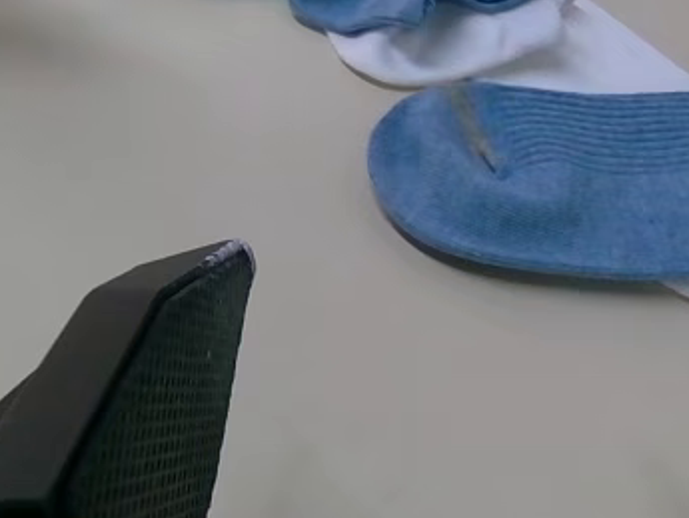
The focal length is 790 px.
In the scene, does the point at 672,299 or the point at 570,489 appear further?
the point at 672,299

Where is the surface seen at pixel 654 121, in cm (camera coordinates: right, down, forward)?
(9.8, -4.3, 23.4)

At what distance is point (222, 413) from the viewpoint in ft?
0.317

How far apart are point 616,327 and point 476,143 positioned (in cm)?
7.1

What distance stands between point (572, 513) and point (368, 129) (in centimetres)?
13.5

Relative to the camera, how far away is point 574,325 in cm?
19.3

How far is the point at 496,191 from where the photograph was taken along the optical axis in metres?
0.213

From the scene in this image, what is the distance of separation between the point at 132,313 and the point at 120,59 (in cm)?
21.4

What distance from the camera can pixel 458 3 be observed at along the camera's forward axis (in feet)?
0.908

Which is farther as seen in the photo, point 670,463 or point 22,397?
point 670,463

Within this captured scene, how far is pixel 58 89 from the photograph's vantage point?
0.255 metres

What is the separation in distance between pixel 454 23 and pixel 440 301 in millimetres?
126

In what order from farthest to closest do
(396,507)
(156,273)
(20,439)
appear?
(396,507) → (156,273) → (20,439)

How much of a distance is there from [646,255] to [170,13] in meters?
0.197

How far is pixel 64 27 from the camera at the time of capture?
283mm

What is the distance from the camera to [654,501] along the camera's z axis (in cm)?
16.0

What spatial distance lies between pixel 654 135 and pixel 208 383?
18.5 cm

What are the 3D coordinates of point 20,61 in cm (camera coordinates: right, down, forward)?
(-10.6, -6.6, 26.6)

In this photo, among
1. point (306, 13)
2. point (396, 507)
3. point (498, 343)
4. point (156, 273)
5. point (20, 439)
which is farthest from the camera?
point (306, 13)

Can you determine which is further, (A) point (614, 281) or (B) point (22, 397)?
(A) point (614, 281)

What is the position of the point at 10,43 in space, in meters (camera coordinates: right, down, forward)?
(-0.112, -0.074, 0.274)

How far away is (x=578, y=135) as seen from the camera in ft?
0.765

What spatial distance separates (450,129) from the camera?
234 millimetres
